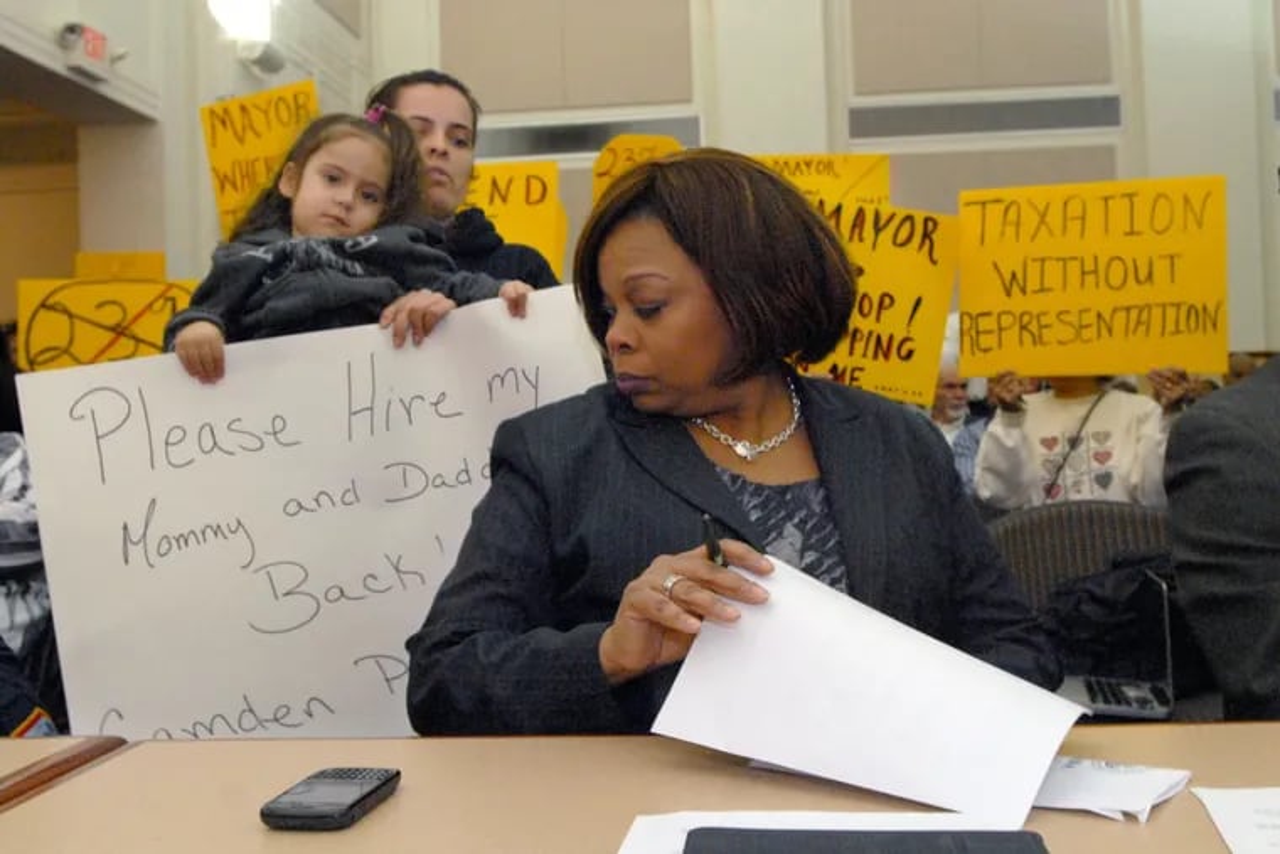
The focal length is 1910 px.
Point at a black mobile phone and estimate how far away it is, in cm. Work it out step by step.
Pixel: (329, 799)
Edges: (261, 817), (398, 779)
Size in pixels = √((398 - 261)² + (817 - 779)²) = 142 px
Actual size ≈ 9.0 cm
Distance = focal length × actual size / size in pixels = 1910 × 9.0 / 142 = 121.1 cm
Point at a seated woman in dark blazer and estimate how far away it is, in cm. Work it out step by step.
Pixel: (686, 453)
Edges: (469, 731), (853, 272)
Size in pixels = √((853 - 469)² + (731 - 272)²) = 598 px
Actual size ≈ 48.9 cm
Distance = focal length × actual size / size in pixels = 1910 × 48.9 / 598 = 156.2 cm
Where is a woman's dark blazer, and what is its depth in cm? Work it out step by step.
Pixel: (656, 506)
Edges: (438, 597), (974, 516)
Size in pixels = √((974 - 438)² + (597 - 516)²) = 542 px
Actual size ≈ 43.6 cm
Distance = focal length × actual size / size in pixels = 1910 × 43.6 / 542 = 153.6 cm
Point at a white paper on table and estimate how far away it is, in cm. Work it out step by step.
Pixel: (866, 704)
Edges: (688, 657), (1055, 752)
Size in pixels = √((1055 - 688)² + (752 - 657)²) = 379 px
Actual size ≈ 25.2 cm
Distance = focal length × actual size / size in pixels = 1910 × 25.2 / 379 = 127.0 cm
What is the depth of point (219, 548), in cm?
200.0
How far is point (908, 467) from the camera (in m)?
1.599
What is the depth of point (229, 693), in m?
1.974
